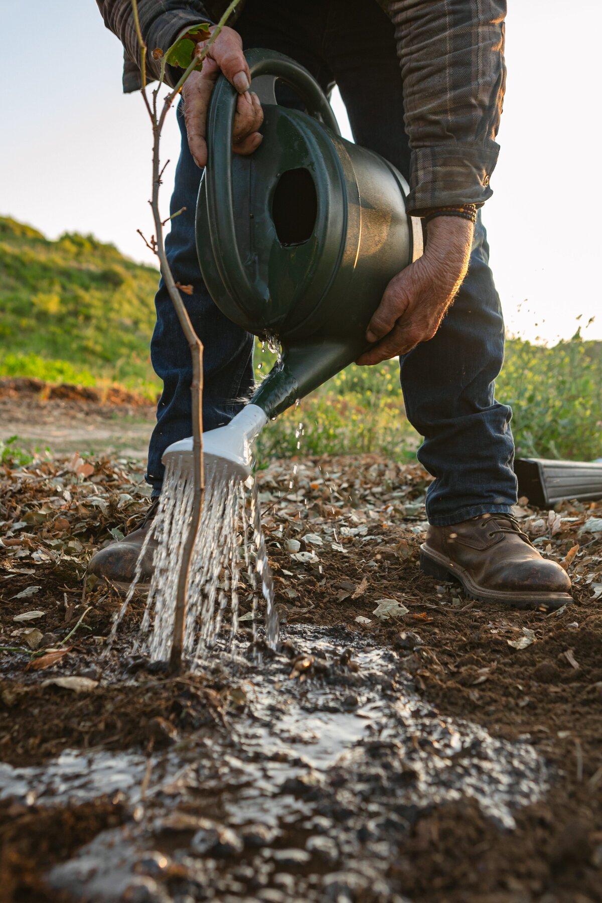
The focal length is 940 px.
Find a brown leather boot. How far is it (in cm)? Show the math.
Position in the image: (494, 563)
Edge pixels: (426, 536), (569, 591)
Size in the image = sqrt((569 - 426)^2 + (591 - 536)^2) = 153 px
Actual size ≈ 22.1 cm
Depth = focal length * actual size / size in the image = 940 * 22.1 / 153 = 135.8 cm
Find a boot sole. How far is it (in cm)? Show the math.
Position in the image: (485, 594)
Edge pixels: (420, 562), (571, 601)
Size in the image = sqrt((571 - 420)^2 + (601 - 562)^2) = 156 px
Actual size ≈ 22.4 cm
Depth = focal length * actual size / size in the image = 940 * 22.4 / 156 = 135.0 cm
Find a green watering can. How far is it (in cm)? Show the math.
Position in the image: (293, 241)
Edge pixels: (247, 472), (304, 71)
Size in the image = sqrt((304 - 247)^2 + (472 - 71)^2) = 405 px
Actual size ≈ 51.4 cm
Depth = focal length * actual size / size in the image = 940 * 51.4 / 405 = 119.3 cm
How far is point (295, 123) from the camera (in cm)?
117.6
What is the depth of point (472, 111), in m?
1.22
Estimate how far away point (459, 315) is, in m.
1.38
